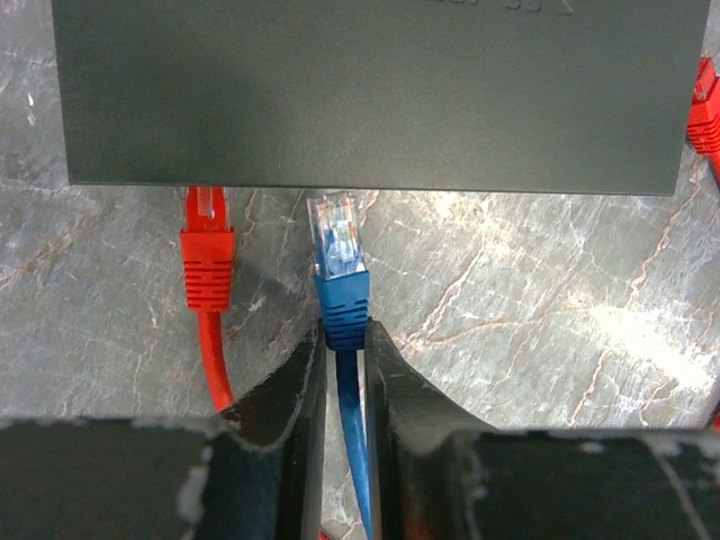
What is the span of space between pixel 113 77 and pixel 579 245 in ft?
0.480

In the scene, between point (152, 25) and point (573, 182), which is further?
point (573, 182)

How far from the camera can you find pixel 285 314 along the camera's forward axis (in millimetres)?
149

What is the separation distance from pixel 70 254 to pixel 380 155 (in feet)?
0.290

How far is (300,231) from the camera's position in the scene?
144 mm

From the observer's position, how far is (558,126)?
0.392ft

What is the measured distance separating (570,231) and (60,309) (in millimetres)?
159

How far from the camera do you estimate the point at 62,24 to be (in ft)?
0.319

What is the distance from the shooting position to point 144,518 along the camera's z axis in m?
0.030

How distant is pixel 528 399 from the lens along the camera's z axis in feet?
0.580

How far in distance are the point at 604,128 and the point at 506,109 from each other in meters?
0.025

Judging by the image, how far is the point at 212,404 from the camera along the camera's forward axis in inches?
5.92

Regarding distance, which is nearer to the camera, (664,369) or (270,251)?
(270,251)

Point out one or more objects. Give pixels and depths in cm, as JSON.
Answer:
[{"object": "switch", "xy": [375, 90], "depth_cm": 11.1}, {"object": "red plug", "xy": [206, 253], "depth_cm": 12.7}]

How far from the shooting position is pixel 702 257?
180 mm

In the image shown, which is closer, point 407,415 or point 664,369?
point 407,415

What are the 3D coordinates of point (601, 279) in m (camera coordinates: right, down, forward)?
(0.085, 0.003, 0.172)

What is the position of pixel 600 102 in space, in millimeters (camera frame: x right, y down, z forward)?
(58, -40, 118)
